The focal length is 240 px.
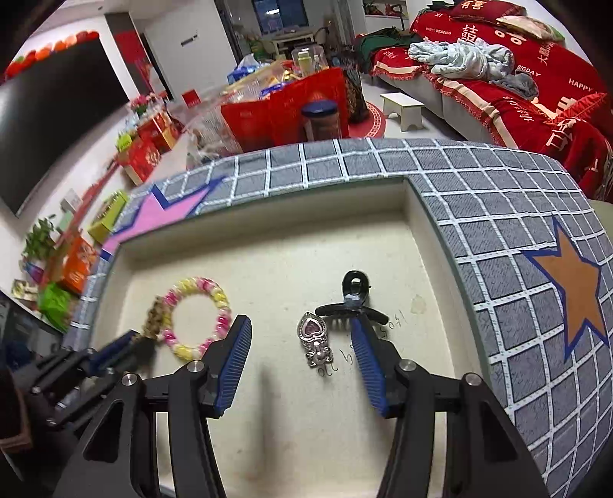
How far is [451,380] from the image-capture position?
0.215 ft

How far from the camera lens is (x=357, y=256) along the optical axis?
0.169 meters

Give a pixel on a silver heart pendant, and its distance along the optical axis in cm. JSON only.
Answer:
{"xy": [314, 337], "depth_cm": 13.6}

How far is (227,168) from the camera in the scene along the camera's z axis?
0.936 ft

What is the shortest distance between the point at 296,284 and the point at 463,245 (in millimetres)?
137

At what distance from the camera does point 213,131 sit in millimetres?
603

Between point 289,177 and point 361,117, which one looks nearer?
point 289,177

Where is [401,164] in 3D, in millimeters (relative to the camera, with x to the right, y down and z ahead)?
(110, -105, 225)

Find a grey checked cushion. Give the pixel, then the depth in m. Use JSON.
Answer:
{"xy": [498, 215], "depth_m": 0.162}

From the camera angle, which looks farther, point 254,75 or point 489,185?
point 254,75

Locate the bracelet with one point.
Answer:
(197,318)

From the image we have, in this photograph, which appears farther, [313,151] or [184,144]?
[184,144]

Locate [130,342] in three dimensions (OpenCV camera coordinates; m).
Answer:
(-0.127, 0.060, 0.135)

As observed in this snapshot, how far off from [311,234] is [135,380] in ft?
0.517

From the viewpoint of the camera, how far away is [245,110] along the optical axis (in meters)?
0.493

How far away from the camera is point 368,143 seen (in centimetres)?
25.2

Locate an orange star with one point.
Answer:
[575, 291]

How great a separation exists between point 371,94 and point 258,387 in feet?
7.920

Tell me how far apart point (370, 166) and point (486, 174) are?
0.469ft

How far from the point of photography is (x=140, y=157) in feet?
5.191

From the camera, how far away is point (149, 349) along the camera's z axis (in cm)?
15.1
